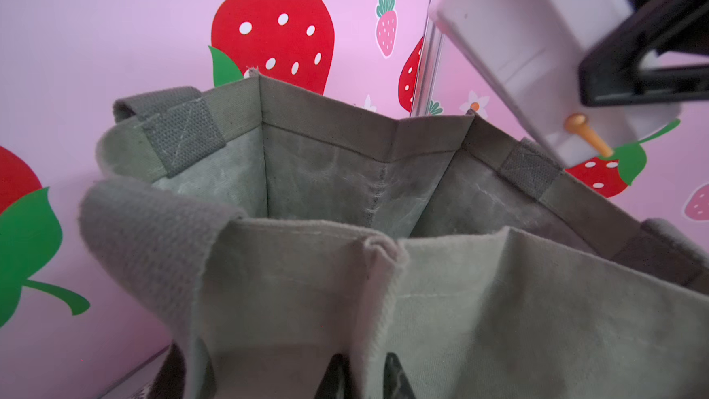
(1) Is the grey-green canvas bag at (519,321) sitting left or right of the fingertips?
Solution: right
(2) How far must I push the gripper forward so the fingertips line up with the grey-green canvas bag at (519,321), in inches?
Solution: approximately 0.6 inches
